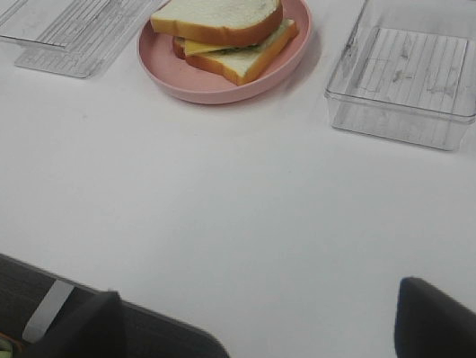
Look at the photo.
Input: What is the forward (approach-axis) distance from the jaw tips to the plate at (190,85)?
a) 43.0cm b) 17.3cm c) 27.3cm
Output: a) 43.0cm
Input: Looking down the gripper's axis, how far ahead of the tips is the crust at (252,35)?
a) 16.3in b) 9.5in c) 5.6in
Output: a) 16.3in
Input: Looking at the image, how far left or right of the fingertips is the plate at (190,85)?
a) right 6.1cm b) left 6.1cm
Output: b) left 6.1cm
